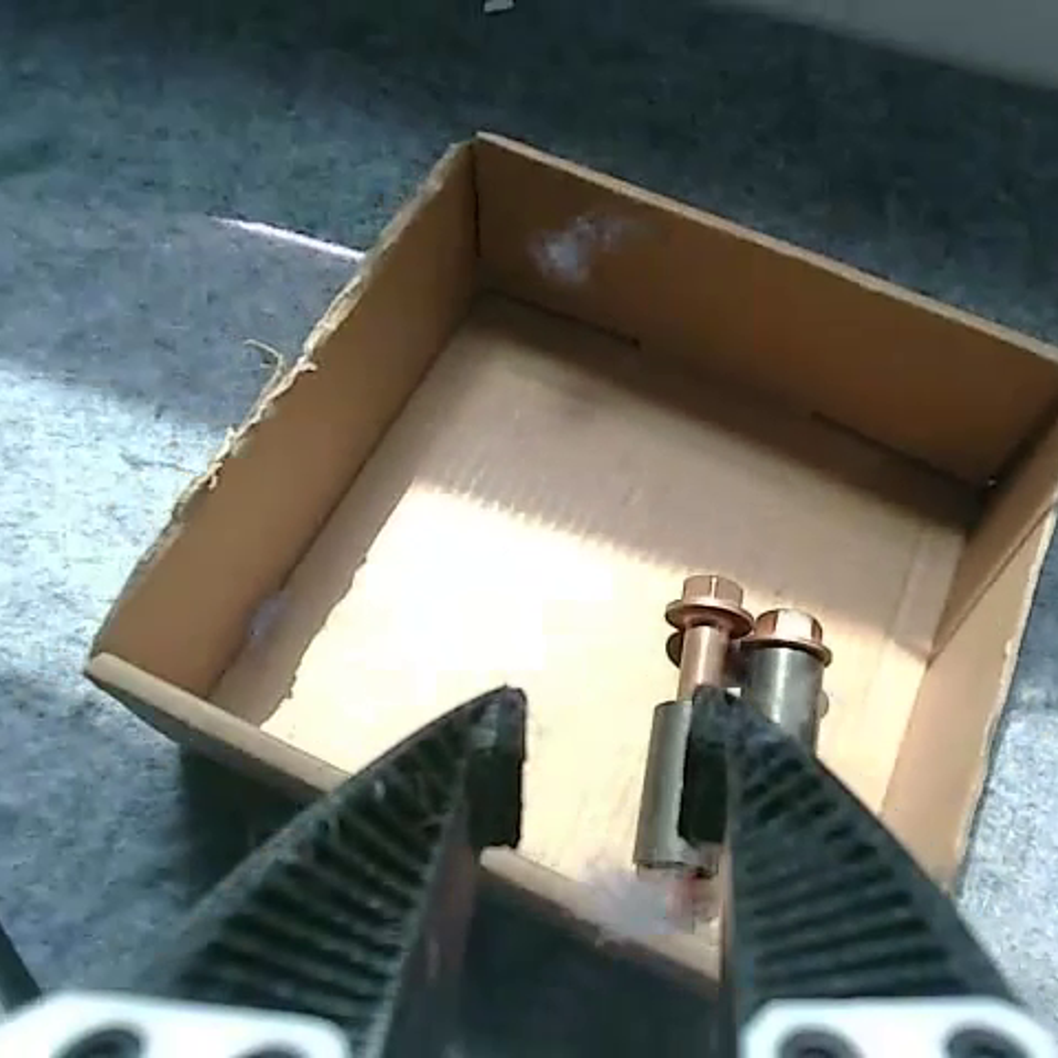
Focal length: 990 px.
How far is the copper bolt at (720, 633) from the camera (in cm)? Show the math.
Real size ≈ 1.6 cm
Edge pixels: (680, 639), (748, 630)
Size in pixels = √((748 − 680)² + (639 − 630)²) = 69 px
Depth = focal length × real size ÷ size in pixels = 990 × 1.6 ÷ 69 = 23.0 cm
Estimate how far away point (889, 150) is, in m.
0.326
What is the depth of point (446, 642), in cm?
23.7
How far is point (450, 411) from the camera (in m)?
0.266
